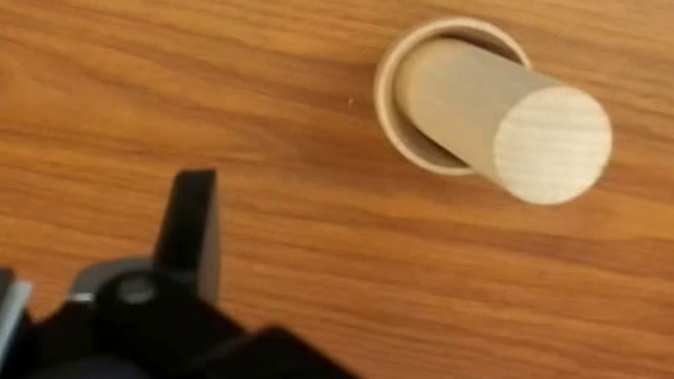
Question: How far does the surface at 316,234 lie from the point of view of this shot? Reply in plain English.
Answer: The camera's distance to the surface at 316,234 comes out to 13 inches.

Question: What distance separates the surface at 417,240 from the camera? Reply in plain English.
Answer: From the viewpoint of this photo, the surface at 417,240 is 13 inches away.

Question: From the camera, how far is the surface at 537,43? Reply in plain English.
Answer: The scene depth at the surface at 537,43 is 13 inches.

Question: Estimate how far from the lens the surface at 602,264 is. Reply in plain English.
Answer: The z-distance from the camera to the surface at 602,264 is 13 inches.

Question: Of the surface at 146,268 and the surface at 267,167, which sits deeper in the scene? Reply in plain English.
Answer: For the surface at 146,268 versus the surface at 267,167, the deeper object is the surface at 267,167.

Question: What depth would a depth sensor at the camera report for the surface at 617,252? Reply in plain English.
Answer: The estimated depth of the surface at 617,252 from the camera is 13 inches.

